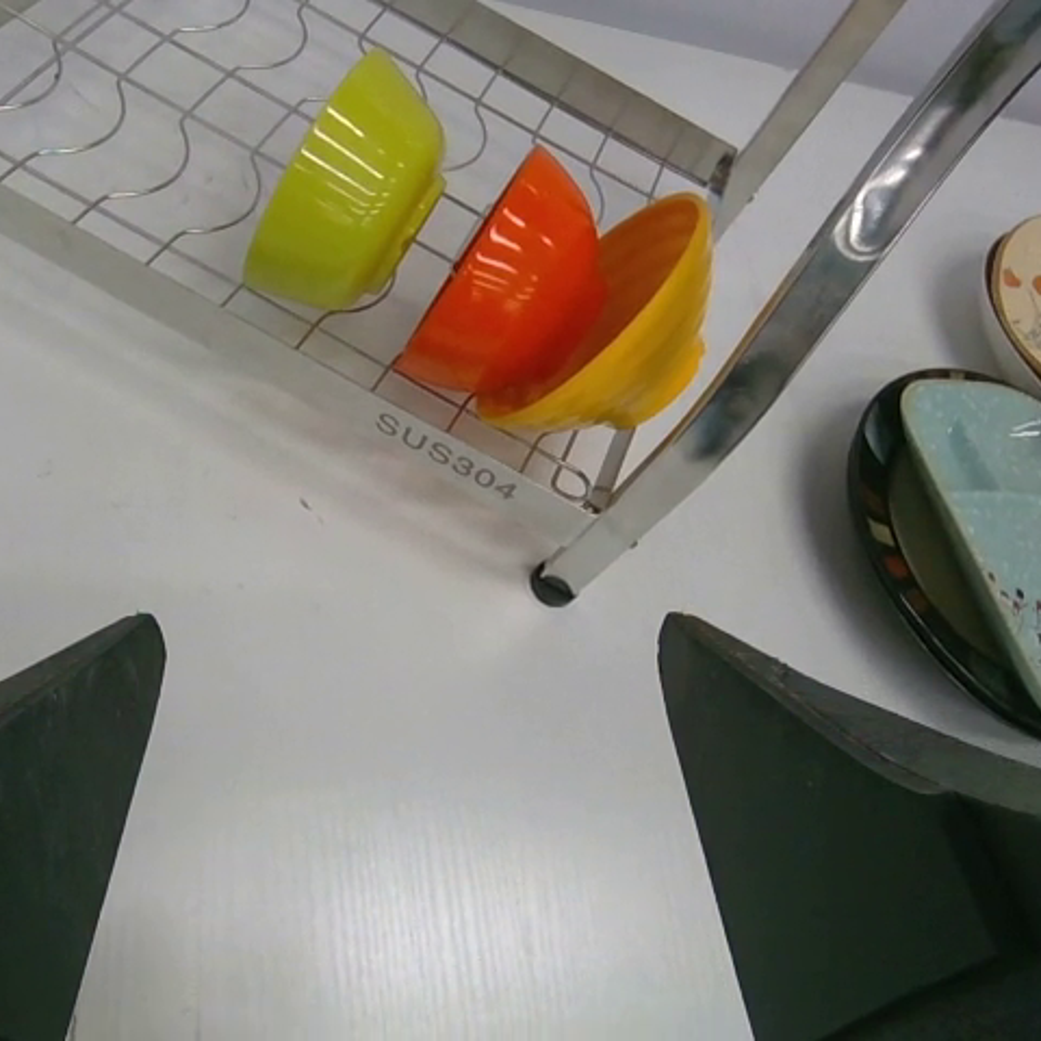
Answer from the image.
How long is the yellow bowl at (x=361, y=185) in reality? Give it in mm. Return JSON. Answer: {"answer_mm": 101}
Tell me the width of the yellow bowl at (x=361, y=185) in the real world. Give it in mm. Return JSON. Answer: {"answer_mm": 58}
For this image, determine the depth of the rack at (x=120, y=135). Give it in mm. Return JSON. Answer: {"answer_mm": 461}
For my depth test, please say which of the plate at (x=901, y=532) and the yellow bowl at (x=361, y=185) is the farther object. Return JSON. Answer: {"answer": "plate"}
Compute the norm of the vector from the plate at (x=901, y=532) to the orange bowl at (x=515, y=304). Give it in mm. Return JSON. Answer: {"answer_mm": 265}
